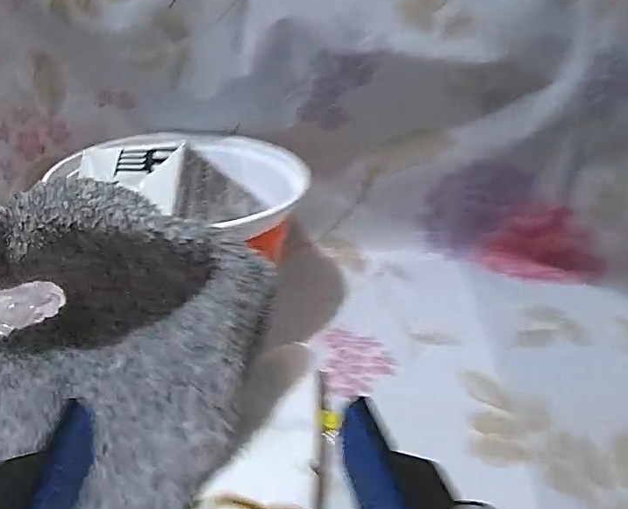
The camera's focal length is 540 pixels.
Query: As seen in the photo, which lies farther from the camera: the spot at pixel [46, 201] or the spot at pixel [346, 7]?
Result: the spot at pixel [346, 7]
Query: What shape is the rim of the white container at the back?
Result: Round
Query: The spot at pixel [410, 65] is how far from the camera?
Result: 311 mm
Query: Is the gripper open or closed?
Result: The gripper is open, with its two blue fingers spread apart.
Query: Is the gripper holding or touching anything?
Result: It doesn't appear to be gripping anything, though a fuzzy grey item is right by its left finger.
